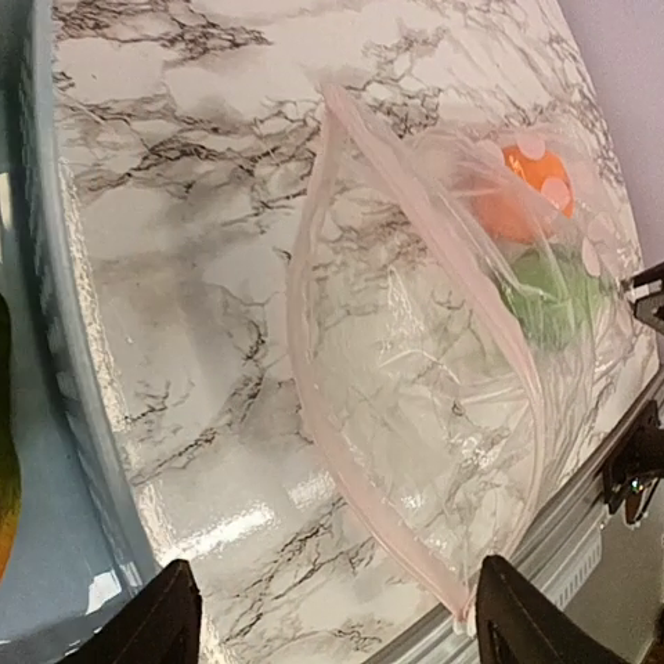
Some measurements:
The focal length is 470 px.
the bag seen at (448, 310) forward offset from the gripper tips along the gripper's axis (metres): 0.223
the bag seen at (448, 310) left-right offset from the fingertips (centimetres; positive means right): 7.6
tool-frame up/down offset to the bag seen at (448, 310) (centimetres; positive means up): -2.1
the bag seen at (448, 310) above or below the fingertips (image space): above
